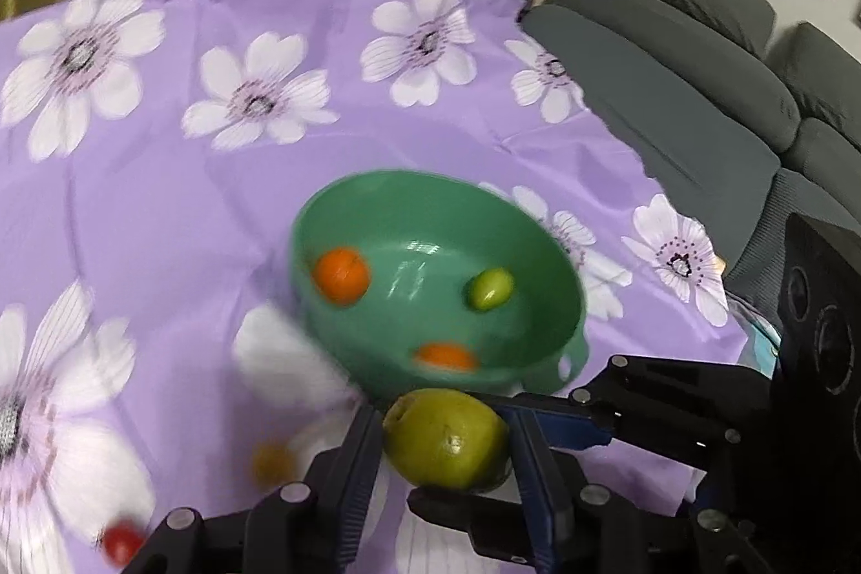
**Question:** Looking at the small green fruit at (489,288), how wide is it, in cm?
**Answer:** 4.3 centimetres.

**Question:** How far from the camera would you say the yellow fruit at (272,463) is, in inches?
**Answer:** 7.3 inches.

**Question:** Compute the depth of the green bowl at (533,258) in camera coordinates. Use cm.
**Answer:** 32.4 centimetres.

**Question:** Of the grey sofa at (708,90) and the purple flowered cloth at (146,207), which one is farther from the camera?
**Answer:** The grey sofa.

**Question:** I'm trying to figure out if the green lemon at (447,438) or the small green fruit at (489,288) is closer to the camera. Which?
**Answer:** The green lemon.

